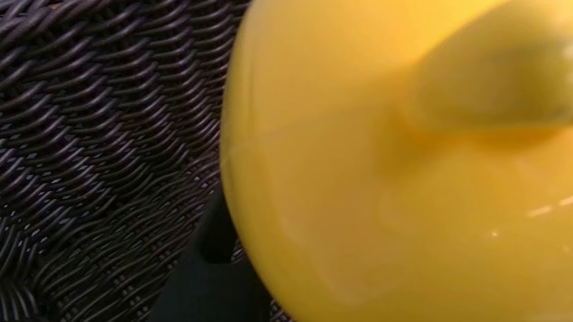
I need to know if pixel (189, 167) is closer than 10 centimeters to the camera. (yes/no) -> no
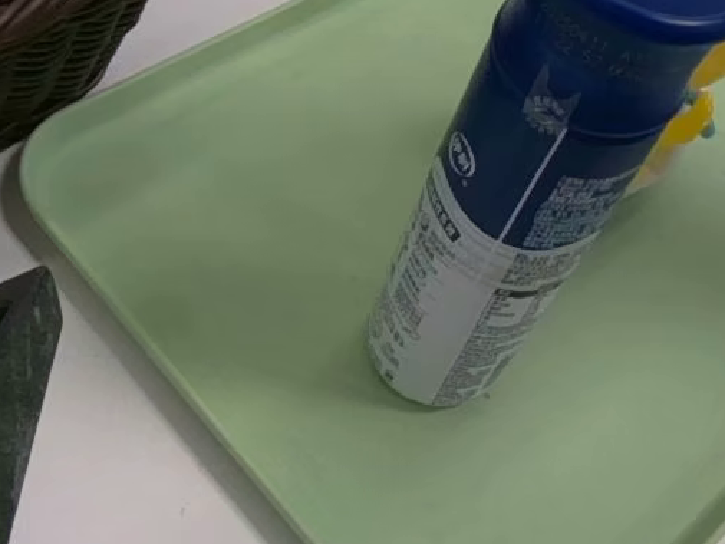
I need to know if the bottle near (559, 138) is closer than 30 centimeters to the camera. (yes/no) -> yes
